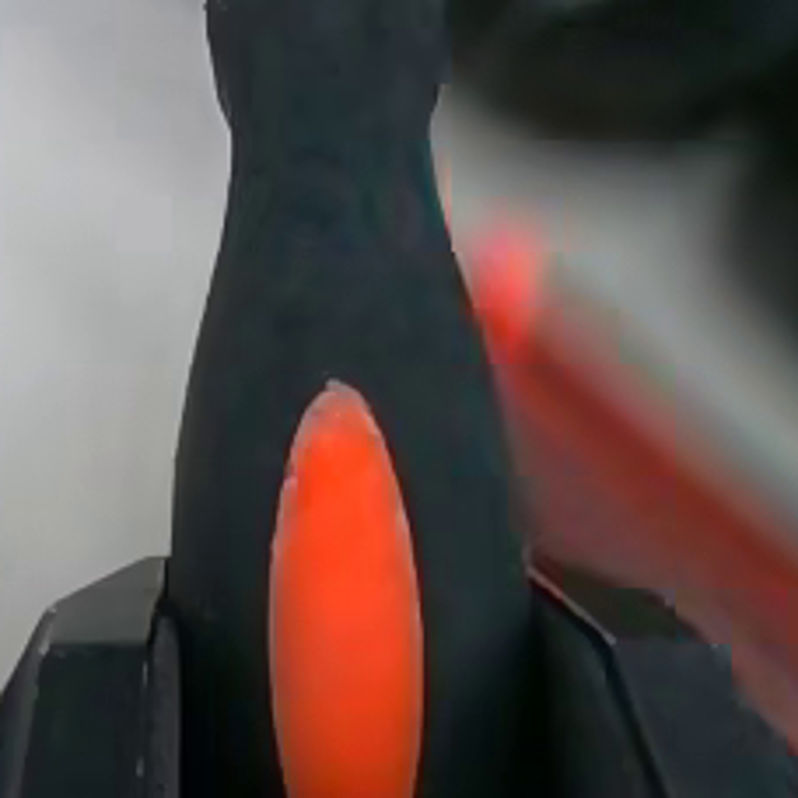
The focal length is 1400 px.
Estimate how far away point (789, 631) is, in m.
0.144
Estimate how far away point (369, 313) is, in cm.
8.1
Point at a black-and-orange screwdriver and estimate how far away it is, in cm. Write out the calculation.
Location: (348, 586)
Edges: (181, 441), (502, 429)
Size in the image = √((502 - 181)² + (441 - 429)²) = 321 px
Real size ≈ 1.9 cm
Distance from the camera = focal length · real size / size in the image = 1400 · 1.9 / 321 = 8.3 cm
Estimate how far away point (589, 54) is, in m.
0.177
